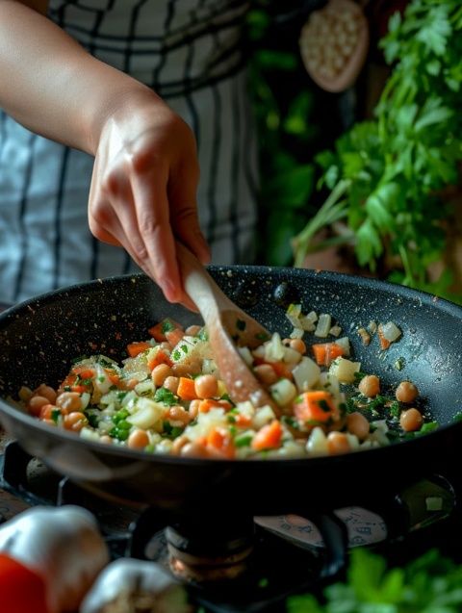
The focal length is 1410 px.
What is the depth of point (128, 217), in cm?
92.4
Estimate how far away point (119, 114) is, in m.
0.942
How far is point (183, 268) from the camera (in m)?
0.933
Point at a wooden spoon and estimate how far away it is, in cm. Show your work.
Location: (226, 332)
Endpoints: (178, 243), (276, 415)
Span in the image = √((276 - 178)² + (415 - 243)²) = 198 px
Actual span ≈ 12.9 cm
Distance = focal length × actual span / span in the image = 1410 × 12.9 / 198 = 91.9 cm
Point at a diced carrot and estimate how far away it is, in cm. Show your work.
Location: (315, 406)
Endpoints: (294, 408), (335, 406)
Span in the image = √((335 - 294)² + (408 - 406)²) = 41 px
Actual span ≈ 2.5 cm
Distance = focal length × actual span / span in the image = 1410 × 2.5 / 41 = 86.0 cm
